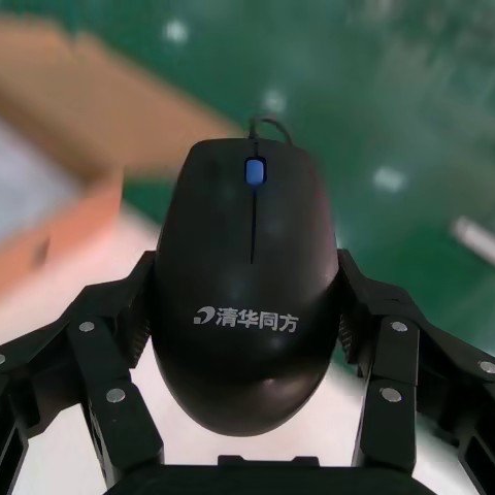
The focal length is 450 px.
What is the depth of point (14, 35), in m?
0.494
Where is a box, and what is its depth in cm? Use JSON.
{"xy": [110, 124], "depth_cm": 43.5}
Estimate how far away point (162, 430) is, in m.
0.310
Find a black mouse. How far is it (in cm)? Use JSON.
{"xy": [244, 319], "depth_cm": 12.1}
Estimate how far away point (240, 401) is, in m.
0.123
